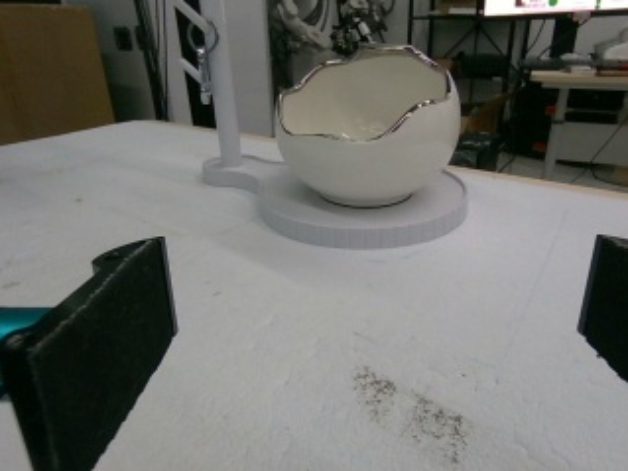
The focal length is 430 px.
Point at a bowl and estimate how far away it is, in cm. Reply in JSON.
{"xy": [369, 113], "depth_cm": 35.7}
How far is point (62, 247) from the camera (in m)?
0.300
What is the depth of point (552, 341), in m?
0.198
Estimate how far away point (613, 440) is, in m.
0.150
